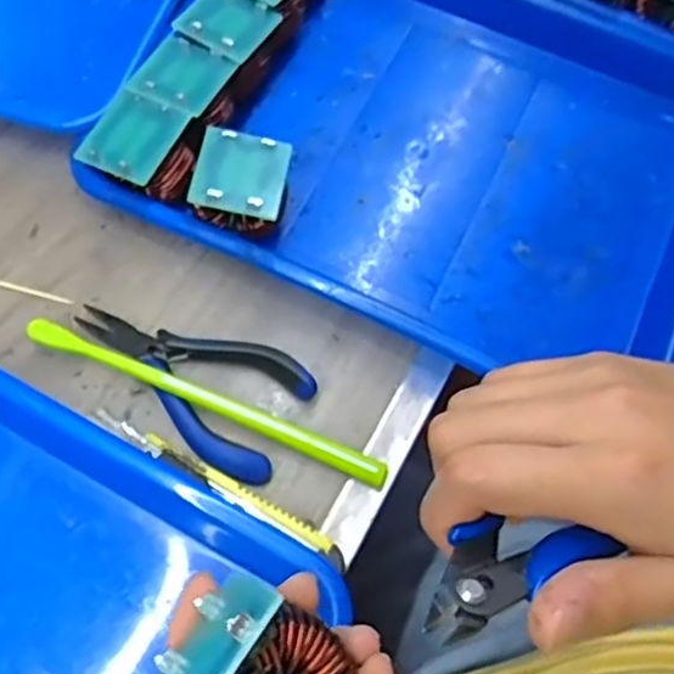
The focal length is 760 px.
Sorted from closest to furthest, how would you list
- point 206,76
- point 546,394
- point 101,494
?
point 546,394, point 101,494, point 206,76

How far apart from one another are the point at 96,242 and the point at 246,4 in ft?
0.53

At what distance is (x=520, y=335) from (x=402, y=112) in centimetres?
15.8

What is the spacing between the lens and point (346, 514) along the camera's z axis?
36.5 centimetres

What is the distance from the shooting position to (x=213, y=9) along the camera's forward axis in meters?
0.42

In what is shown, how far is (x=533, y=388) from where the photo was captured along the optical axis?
0.754 ft

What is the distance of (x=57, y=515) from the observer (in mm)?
355

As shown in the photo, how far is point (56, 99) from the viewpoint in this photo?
447mm

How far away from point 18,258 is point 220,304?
4.50 inches

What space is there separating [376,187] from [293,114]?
0.07 metres

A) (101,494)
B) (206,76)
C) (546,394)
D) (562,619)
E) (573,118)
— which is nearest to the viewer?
(562,619)

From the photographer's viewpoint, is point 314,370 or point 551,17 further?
point 551,17

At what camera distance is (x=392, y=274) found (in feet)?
1.35

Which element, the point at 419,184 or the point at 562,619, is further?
the point at 419,184

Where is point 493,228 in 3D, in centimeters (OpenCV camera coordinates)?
(8.8, -6.2, 42.9)

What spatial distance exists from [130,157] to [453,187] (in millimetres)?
181

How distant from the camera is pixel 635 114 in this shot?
46.8 centimetres

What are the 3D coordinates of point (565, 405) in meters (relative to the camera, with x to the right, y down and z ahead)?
(0.063, 0.019, 0.213)

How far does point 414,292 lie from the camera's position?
409 millimetres

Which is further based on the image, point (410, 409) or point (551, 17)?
point (551, 17)

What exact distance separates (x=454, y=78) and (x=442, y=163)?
0.236 ft

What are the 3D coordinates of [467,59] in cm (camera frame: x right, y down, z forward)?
(8.5, -18.1, 49.1)

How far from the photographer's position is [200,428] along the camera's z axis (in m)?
0.37
